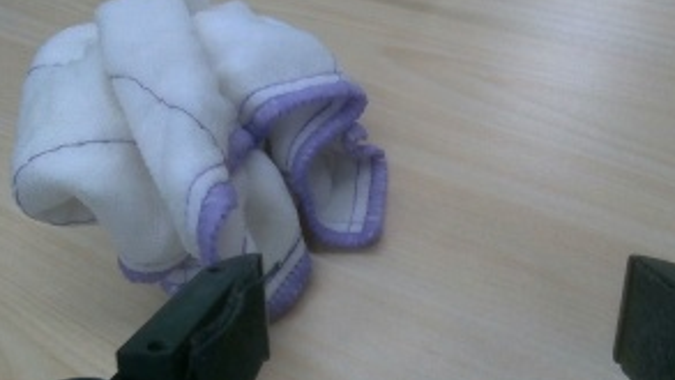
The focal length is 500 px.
Input: Could a parallel gripper set to 8.5 centimetres close around the cloth at <194, 155>?
Output: No
